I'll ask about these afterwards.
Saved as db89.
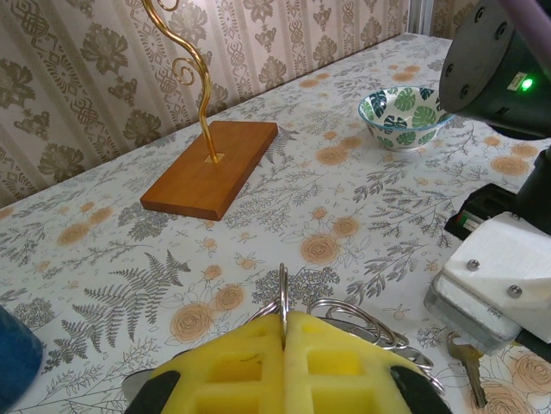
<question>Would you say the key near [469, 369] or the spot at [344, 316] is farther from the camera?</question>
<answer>The spot at [344, 316]</answer>
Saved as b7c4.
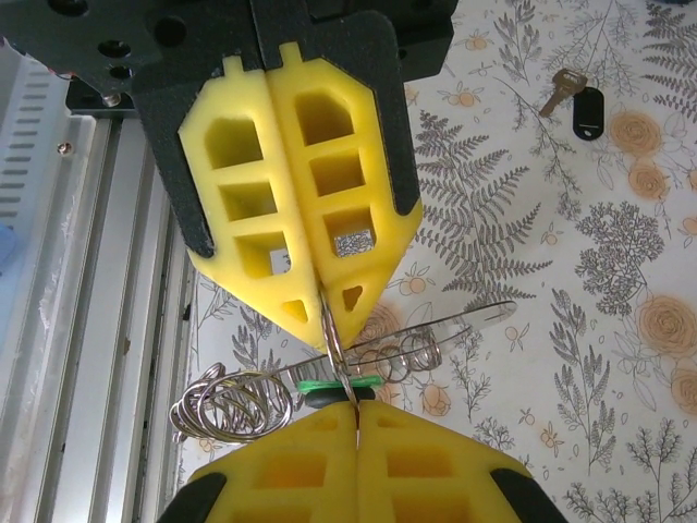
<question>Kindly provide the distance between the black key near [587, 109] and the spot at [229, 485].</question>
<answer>14.2 inches</answer>
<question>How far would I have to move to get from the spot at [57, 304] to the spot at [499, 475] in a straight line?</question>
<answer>11.8 inches</answer>
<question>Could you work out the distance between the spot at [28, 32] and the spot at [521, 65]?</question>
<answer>13.5 inches</answer>
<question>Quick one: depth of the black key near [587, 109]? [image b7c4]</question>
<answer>12.7 inches</answer>
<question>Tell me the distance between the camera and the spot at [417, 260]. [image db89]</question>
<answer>12.9 inches</answer>
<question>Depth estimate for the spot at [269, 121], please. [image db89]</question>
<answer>23.1 inches</answer>
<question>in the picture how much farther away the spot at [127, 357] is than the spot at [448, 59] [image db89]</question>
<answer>4.6 inches</answer>
